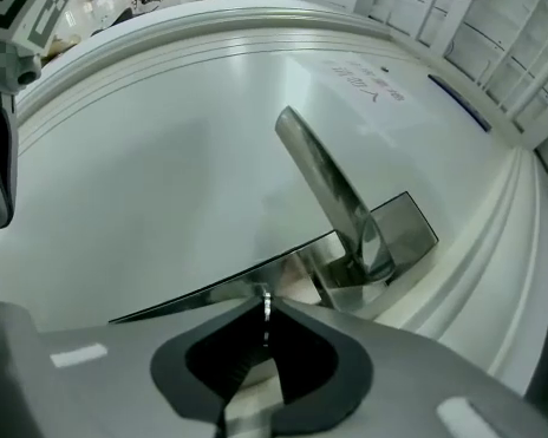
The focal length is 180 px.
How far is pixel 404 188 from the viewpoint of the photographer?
19.5 cm

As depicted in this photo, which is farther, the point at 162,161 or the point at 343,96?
the point at 343,96

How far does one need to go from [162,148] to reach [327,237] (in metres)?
0.223

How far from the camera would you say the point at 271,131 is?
0.214 m

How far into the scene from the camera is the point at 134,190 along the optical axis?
0.561ft

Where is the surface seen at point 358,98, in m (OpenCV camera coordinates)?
(0.154, -0.217, 0.265)

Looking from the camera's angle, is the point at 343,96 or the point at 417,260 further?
the point at 343,96

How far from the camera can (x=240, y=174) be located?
186 millimetres

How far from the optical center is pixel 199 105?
0.230 metres

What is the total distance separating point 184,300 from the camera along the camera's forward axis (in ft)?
0.443

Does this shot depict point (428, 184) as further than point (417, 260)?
Yes

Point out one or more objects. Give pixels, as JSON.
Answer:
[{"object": "key", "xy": [266, 307]}]

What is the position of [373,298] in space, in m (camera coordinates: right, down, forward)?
(0.084, 0.068, 0.133)

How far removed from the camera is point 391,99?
28.0 cm

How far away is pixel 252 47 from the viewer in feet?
1.092

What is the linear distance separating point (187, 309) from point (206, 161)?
154 mm

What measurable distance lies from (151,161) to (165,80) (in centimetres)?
22.1

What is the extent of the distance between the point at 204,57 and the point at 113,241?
1.393ft
